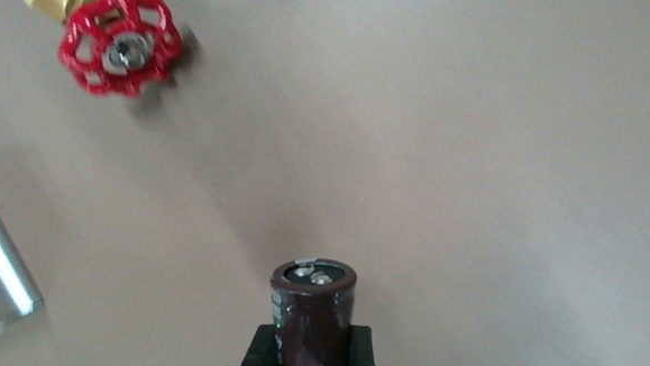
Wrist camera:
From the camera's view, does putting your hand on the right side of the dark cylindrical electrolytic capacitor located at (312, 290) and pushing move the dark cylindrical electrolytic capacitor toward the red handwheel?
yes
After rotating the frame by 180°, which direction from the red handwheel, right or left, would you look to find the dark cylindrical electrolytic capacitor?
left
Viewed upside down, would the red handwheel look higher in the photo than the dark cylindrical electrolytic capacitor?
no
